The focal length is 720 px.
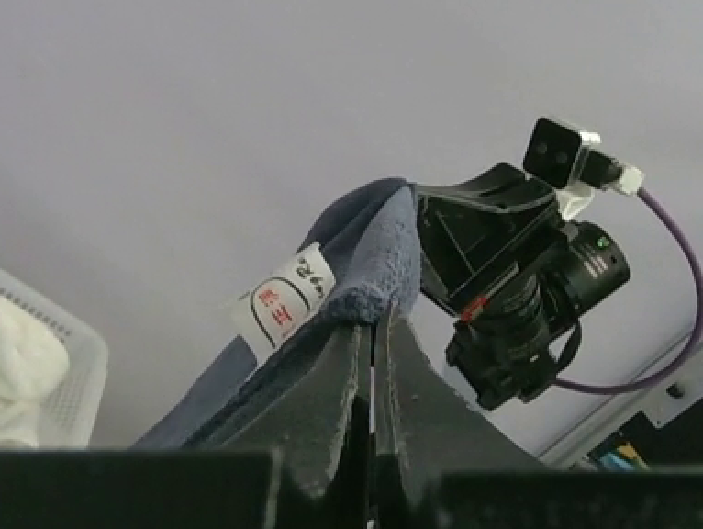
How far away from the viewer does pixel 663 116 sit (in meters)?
0.810

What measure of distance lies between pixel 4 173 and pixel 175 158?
0.231 meters

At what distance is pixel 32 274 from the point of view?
3.167ft

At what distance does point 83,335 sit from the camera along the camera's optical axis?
36.67 inches

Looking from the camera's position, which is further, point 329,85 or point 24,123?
point 24,123

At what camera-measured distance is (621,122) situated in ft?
2.684

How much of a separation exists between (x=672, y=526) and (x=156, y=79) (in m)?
0.916

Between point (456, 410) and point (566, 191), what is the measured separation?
16.10 inches

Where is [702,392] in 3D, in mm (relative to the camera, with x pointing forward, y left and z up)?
(997, -493, -179)

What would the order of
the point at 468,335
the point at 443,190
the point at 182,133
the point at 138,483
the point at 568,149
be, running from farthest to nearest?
the point at 182,133 → the point at 468,335 → the point at 568,149 → the point at 443,190 → the point at 138,483

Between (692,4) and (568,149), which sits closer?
(568,149)

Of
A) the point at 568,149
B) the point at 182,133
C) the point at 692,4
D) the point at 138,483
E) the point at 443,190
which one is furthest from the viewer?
the point at 182,133

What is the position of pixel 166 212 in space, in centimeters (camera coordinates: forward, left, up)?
(92.0, 23.4, 6.7)

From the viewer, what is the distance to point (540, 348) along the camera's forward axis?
0.521m

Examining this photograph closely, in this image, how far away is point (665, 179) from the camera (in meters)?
0.827

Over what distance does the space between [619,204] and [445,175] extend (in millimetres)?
210

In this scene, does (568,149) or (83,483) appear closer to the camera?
(83,483)

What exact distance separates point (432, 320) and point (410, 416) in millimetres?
811

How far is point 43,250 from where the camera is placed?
0.955 metres

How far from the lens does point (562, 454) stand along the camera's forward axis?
914 millimetres

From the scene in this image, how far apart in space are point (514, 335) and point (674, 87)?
46.9 cm

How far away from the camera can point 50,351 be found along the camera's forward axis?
90.0cm

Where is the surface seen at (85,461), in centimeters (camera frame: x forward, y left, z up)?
(3.5, 1.3, -0.9)
